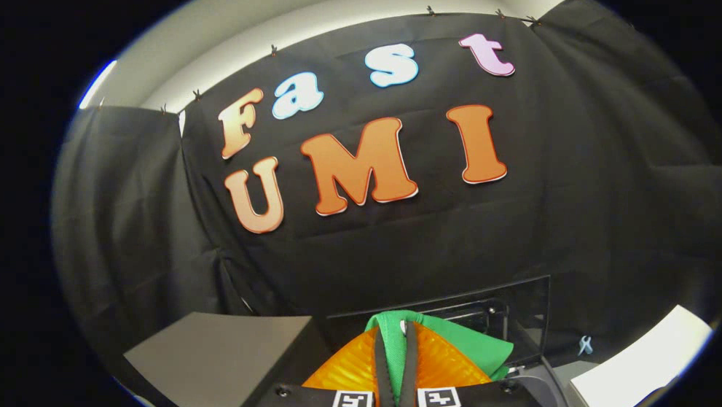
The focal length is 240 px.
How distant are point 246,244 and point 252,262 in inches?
4.08

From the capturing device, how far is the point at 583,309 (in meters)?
0.591

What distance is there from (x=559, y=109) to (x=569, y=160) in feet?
0.867

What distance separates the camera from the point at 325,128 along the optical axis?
2.830ft

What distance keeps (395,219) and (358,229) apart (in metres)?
0.145

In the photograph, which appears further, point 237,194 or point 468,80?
point 237,194

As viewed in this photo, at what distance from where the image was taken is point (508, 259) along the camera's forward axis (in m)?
0.729

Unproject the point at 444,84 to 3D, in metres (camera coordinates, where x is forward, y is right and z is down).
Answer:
(0.750, 0.296, -0.538)

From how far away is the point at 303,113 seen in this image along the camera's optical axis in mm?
881

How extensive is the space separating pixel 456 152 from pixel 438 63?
0.451 metres

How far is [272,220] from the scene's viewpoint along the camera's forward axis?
94.2 cm

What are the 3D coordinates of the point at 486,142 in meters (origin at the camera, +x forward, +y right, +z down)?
(0.729, 0.436, -0.263)

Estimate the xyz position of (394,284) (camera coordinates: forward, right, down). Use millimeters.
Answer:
(859, 125, 362)

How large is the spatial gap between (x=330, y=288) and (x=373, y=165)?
0.599 metres

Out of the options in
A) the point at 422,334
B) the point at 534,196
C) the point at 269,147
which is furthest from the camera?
the point at 269,147

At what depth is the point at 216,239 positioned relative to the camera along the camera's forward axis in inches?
39.45

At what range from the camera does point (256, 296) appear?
1023 millimetres

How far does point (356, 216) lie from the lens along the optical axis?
0.869m

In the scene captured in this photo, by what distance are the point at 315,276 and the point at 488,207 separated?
759 millimetres

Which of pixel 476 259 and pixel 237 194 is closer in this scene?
pixel 476 259

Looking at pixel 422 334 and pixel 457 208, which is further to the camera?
pixel 457 208

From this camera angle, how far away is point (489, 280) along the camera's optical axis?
75.4cm

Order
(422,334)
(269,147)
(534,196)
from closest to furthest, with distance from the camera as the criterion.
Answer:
1. (422,334)
2. (534,196)
3. (269,147)
